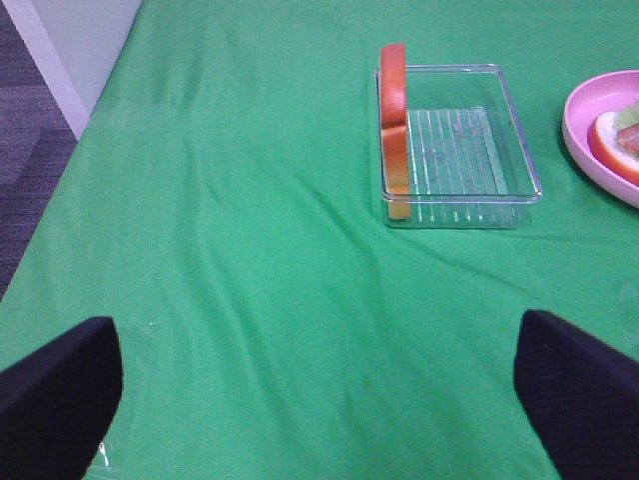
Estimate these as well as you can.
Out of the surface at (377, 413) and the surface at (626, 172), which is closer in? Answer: surface at (377, 413)
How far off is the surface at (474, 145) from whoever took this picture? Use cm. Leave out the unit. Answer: 52.2
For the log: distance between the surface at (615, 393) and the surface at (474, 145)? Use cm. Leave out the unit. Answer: 46.4
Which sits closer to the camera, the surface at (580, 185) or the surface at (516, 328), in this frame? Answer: surface at (516, 328)
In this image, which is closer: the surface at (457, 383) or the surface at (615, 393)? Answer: surface at (615, 393)
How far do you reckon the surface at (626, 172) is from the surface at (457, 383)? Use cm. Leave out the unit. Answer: 27.0
